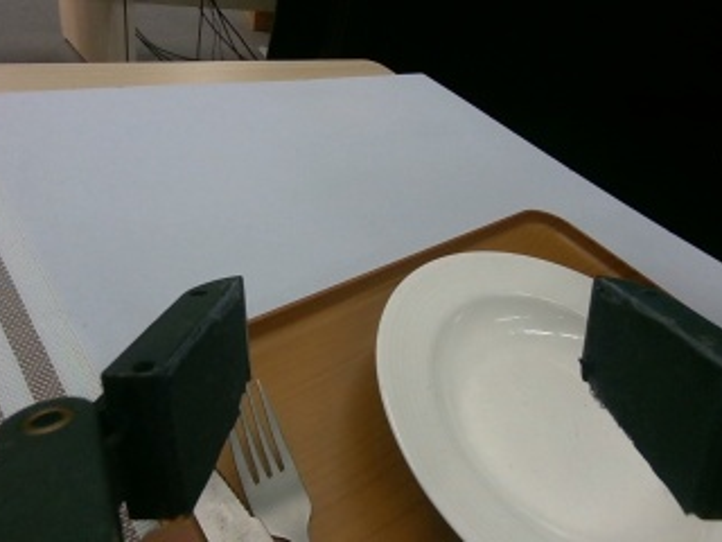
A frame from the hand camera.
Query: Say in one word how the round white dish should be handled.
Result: Gently
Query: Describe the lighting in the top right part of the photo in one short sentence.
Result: The top right is almost completely black, with no detail visible.
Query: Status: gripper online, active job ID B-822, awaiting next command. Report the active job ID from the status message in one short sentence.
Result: The active job ID is B-822.
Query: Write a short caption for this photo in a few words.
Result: White plate and fork on a wooden tray
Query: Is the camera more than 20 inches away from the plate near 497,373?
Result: No.
